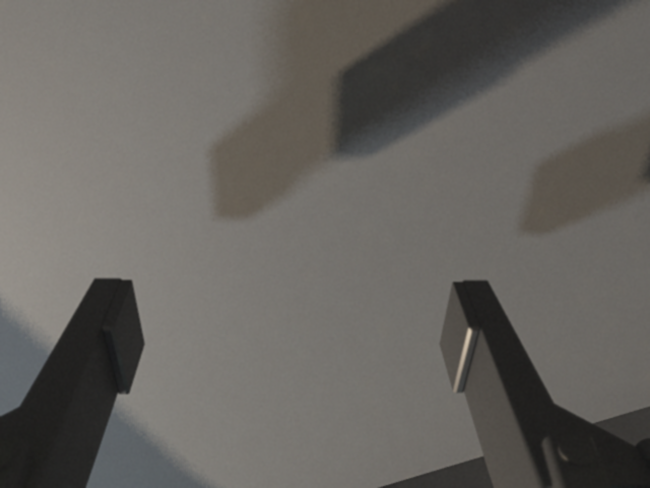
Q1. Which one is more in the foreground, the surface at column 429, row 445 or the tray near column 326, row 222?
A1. The tray near column 326, row 222

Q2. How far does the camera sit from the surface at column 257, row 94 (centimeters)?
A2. 11.4 centimeters

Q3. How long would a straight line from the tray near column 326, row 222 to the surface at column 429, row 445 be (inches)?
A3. 3.6 inches

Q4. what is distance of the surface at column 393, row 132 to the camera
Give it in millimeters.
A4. 119 millimeters

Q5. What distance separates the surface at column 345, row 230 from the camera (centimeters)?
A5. 13.3 centimeters

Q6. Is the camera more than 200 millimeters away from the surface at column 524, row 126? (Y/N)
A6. N

